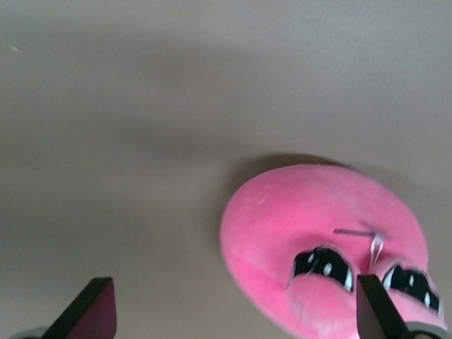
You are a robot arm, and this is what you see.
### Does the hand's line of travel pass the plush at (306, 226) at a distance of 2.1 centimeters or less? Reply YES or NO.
NO

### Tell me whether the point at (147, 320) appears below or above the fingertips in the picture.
below

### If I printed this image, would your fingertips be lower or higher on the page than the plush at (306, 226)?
lower

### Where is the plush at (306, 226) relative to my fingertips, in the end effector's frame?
4.5 centimeters right, 2.7 centimeters down, 14.1 centimeters forward

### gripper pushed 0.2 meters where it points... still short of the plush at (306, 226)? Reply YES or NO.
NO

